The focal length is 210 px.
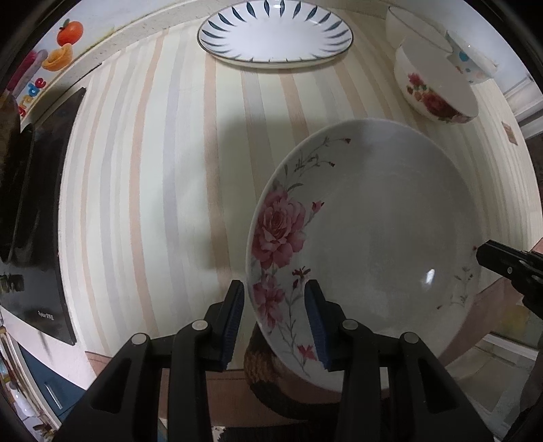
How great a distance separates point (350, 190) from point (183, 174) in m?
0.14

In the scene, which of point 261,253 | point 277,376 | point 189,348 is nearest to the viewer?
point 189,348

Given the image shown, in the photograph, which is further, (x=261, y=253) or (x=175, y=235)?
(x=175, y=235)

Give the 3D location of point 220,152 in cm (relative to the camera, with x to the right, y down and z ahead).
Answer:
(-4.7, -6.8, 17.0)

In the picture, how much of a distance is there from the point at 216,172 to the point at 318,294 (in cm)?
13.0

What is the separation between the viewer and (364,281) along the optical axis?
0.15 m

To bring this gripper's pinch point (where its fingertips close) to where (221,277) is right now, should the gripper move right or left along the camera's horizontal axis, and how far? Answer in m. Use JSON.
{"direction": "left", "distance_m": 0.043}

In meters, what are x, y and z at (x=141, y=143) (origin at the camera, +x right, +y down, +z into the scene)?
(-0.138, -0.090, 0.170)

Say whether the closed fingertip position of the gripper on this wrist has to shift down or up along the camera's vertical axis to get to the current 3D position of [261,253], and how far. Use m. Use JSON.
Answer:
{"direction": "up", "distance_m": 0.022}

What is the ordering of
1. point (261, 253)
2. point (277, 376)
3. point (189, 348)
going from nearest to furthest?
point (189, 348), point (261, 253), point (277, 376)

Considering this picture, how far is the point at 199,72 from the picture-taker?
174 millimetres

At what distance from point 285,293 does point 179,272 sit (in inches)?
3.77

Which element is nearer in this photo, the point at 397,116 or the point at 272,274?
the point at 272,274

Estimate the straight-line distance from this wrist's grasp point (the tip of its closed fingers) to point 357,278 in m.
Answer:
0.07

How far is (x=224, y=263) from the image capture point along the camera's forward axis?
6.50 inches

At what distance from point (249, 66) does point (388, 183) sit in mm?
183

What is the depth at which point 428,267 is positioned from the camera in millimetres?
152

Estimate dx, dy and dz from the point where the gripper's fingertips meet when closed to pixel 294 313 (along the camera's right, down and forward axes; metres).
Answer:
(0.014, 0.021, 0.001)

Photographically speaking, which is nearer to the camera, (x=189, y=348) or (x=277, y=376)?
(x=189, y=348)

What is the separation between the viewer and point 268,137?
17.0cm

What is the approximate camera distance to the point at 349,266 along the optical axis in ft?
0.50

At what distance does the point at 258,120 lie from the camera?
0.562ft

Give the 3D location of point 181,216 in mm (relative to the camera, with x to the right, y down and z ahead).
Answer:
(-80, -12, 167)

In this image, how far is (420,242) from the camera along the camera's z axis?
15.5cm

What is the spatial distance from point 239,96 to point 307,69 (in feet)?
0.27

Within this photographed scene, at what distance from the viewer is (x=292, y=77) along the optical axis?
0.571 ft

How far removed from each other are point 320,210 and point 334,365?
10.8 cm
